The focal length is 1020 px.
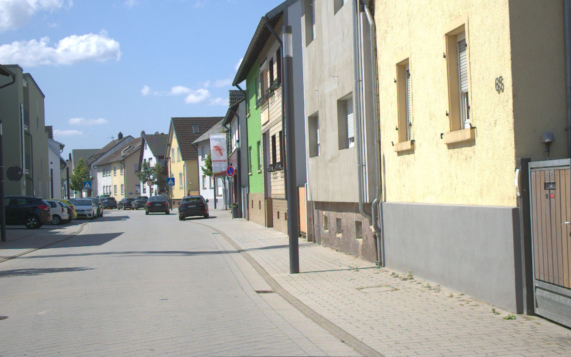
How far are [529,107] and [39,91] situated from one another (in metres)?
64.3

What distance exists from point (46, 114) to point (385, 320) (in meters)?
67.3

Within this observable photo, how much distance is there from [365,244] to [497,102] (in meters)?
9.28

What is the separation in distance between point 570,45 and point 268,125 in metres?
34.0

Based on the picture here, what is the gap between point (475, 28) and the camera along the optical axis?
42.0 feet

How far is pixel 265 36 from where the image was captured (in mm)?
36458

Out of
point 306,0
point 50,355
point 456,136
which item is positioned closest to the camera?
point 50,355

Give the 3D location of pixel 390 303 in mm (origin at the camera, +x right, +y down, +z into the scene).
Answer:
(1396, 1657, 13285)

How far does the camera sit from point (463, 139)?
525 inches

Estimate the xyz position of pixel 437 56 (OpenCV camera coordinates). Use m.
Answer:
(2.25, -1.71, 14.86)

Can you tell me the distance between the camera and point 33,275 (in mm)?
20147

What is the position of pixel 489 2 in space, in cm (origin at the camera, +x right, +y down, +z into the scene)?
(249, -206, 1227)

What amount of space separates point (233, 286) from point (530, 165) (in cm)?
731

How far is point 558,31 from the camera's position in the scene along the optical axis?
11385 mm

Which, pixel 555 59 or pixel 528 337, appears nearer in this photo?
pixel 528 337

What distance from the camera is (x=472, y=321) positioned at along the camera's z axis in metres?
11.2

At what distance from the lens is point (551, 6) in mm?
11360

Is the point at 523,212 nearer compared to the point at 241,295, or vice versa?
the point at 523,212

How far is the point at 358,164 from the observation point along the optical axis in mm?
20738

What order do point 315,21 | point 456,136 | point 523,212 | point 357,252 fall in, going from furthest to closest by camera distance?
point 315,21
point 357,252
point 456,136
point 523,212

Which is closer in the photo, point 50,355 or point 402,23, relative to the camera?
point 50,355

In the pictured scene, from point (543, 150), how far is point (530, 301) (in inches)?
65.4

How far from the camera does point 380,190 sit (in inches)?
743
